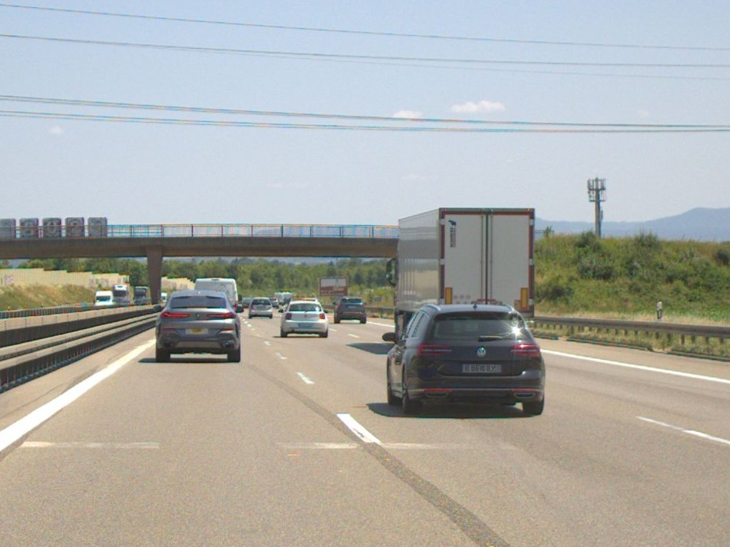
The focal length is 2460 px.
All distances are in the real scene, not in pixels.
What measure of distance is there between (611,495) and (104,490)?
3806 millimetres

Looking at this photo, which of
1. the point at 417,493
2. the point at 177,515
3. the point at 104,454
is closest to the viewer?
the point at 177,515

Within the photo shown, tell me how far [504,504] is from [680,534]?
2.32 meters

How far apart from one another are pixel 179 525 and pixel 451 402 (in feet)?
47.6

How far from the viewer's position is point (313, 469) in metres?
20.8

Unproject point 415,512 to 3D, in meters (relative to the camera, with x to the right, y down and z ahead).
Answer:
(0.35, 1.64, 17.00)

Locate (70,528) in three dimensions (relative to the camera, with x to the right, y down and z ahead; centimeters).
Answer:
(-187, 161, 1559)

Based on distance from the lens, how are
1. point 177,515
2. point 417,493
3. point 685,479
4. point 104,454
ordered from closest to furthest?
point 177,515, point 417,493, point 685,479, point 104,454

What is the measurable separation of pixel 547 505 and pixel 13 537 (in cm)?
430

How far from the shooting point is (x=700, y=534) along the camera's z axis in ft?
51.1

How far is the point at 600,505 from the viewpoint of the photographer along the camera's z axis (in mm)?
17523

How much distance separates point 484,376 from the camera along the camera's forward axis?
29.4 metres

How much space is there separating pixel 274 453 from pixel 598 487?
446cm

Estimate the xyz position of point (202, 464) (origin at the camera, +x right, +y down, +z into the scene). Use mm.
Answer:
(-1410, 1652, 21249)

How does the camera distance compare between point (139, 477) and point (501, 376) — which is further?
point (501, 376)

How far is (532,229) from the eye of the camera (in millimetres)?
65824

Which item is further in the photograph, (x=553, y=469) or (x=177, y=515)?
(x=553, y=469)

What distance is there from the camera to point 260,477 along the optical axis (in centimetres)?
1979

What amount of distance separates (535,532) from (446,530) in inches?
22.3

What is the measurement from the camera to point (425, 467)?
69.8 ft

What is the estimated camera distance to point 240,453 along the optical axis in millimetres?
22943

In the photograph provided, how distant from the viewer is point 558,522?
53.9ft

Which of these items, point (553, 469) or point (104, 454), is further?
point (104, 454)
